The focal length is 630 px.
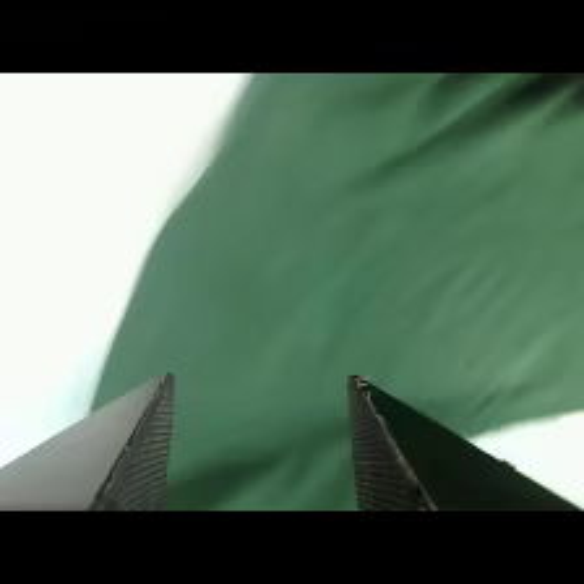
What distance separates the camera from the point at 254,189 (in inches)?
11.39

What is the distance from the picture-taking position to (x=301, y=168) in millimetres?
295

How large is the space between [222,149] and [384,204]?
0.09 meters

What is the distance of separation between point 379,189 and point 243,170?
7.3cm

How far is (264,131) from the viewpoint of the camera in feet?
0.92

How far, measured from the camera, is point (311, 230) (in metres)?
0.31

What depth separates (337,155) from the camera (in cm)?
29.9

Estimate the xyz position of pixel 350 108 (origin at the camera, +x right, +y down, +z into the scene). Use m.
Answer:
(0.036, -0.090, 0.291)

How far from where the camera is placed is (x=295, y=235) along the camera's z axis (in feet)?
1.01

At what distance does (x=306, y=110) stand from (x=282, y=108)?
0.45 inches

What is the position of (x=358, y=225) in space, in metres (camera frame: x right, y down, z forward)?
(0.044, -0.039, 0.319)

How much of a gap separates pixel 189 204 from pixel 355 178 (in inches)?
3.32

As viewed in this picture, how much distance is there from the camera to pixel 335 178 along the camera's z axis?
303mm

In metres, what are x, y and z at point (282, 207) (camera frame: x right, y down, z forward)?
(0.005, -0.045, 0.299)

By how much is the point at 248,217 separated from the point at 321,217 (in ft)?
0.13

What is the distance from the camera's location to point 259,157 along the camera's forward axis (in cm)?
28.5

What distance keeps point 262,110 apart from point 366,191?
0.07 m

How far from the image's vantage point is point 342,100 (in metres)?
0.29
